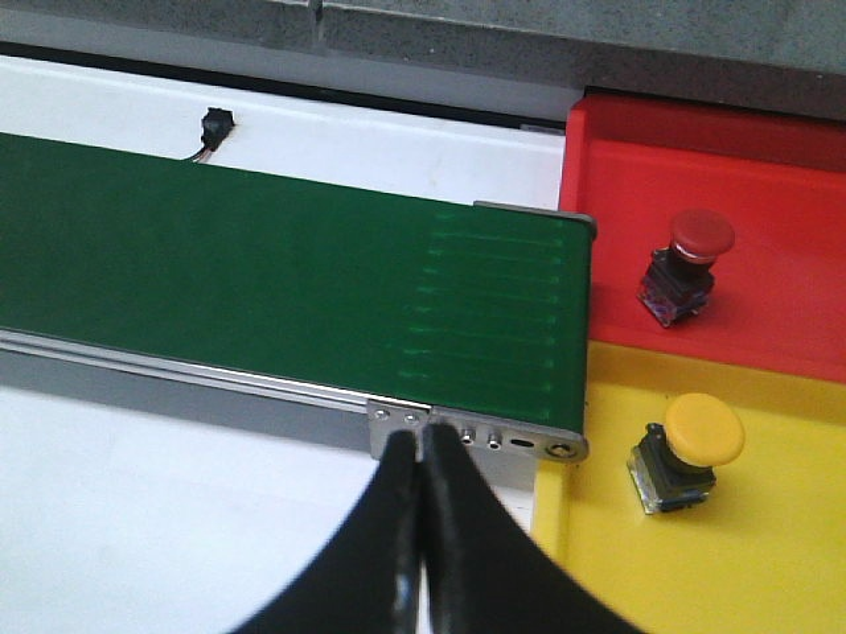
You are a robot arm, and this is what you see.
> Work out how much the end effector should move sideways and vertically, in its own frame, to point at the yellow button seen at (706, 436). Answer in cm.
Right 13.4 centimeters, down 10.0 centimeters.
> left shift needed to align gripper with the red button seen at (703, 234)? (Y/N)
N.
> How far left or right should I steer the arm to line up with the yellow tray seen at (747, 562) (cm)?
Right 17.1 centimeters.
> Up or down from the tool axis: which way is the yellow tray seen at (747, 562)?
Down.
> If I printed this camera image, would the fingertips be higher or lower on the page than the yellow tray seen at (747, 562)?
Higher.
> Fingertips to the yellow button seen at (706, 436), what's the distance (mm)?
242 millimeters.
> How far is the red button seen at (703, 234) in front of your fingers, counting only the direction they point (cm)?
28.4 centimeters.
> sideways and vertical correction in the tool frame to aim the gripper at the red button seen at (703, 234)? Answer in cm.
Right 16.5 centimeters, down 2.9 centimeters.
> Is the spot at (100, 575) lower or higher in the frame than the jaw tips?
Lower.
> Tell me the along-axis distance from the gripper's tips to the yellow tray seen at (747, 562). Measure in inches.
7.2 inches.
